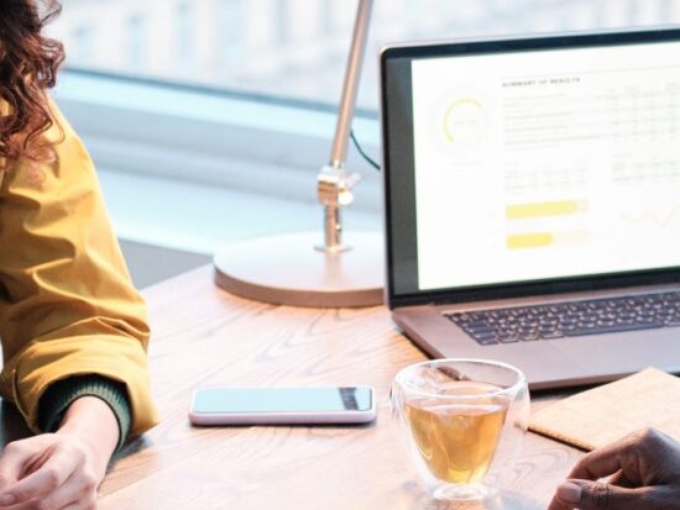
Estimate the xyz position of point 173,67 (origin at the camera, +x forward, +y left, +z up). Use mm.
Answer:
(2992, 292, 331)

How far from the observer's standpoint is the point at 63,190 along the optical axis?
68.9 inches

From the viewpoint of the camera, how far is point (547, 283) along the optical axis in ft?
6.11

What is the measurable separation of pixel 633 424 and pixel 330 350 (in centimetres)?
36

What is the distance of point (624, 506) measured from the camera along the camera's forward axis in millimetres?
1355

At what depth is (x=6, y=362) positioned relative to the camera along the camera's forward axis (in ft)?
5.55

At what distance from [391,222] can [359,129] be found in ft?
3.29

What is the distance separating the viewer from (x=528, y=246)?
1.86 metres

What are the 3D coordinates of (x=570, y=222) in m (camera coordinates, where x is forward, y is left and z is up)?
(1.86, -0.25, 0.04)

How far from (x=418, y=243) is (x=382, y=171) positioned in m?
0.09

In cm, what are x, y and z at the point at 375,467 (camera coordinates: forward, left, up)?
(150, -3, -19)

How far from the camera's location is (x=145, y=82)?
10.0ft

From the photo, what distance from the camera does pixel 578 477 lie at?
1.40 m

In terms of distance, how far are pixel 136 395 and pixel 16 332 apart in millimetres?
202

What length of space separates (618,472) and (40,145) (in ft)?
2.28

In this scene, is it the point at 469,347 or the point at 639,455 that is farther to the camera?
the point at 469,347

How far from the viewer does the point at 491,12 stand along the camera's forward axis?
2.63m

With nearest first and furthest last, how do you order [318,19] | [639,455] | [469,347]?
[639,455]
[469,347]
[318,19]

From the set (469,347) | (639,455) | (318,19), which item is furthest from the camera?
(318,19)

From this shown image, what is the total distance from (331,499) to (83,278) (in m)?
0.41

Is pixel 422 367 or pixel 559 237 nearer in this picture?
pixel 422 367

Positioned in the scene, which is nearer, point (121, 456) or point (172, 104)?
point (121, 456)

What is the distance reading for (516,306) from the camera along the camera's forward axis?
1.83 metres
